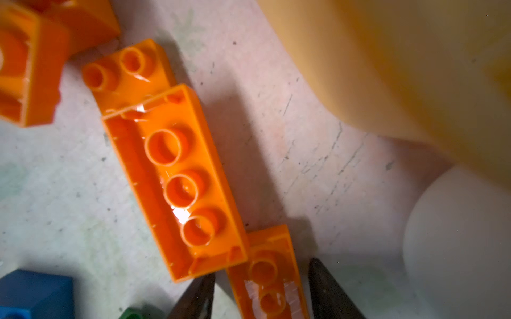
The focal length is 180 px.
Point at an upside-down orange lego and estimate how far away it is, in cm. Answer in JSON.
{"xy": [269, 284], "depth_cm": 8.1}
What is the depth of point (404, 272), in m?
0.097
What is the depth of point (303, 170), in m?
0.088
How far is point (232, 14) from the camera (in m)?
0.076
